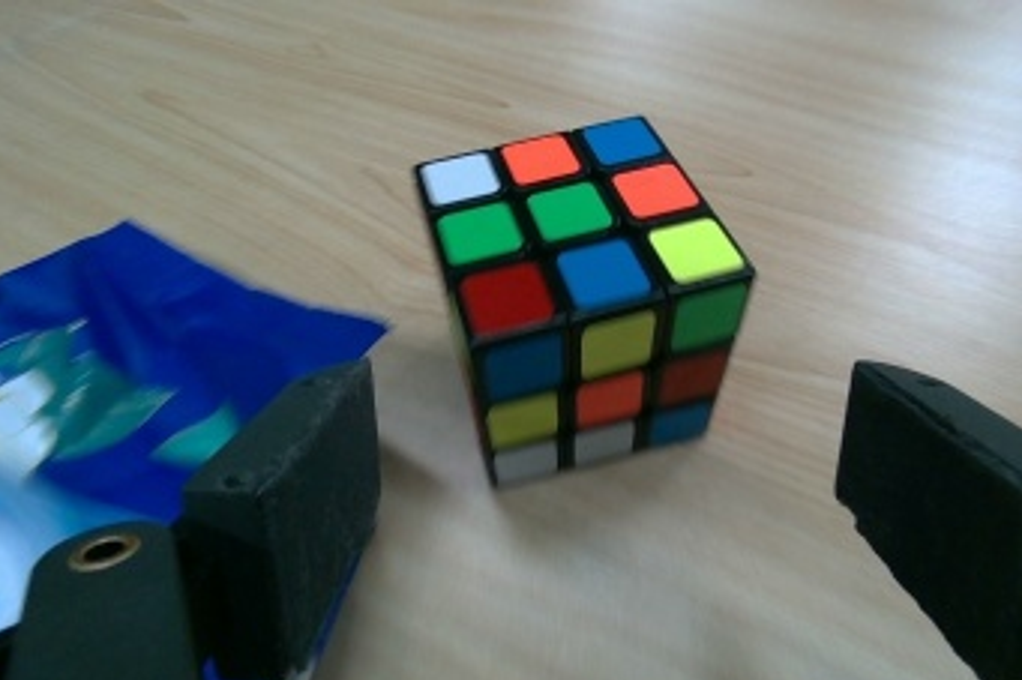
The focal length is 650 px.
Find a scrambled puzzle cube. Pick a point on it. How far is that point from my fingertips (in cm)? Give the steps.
Where the fingertips would meet: pixel (607, 397), depth ≈ 11.2 cm
Scrambled puzzle cube: pixel (591, 295), depth ≈ 11.8 cm
Forward = object depth - fingertip depth = 11.8 - 11.2 = 0.6 cm
Right of the fingertips ≈ -0.2 cm
Down from the fingertips ≈ -1.8 cm
Distance = √(forward² + right² + down²) = √(0.6² + (-0.2)² + (-1.8)²) = 1.9 cm
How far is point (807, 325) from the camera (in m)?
0.185
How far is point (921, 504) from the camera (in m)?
0.080
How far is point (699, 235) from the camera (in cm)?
12.7
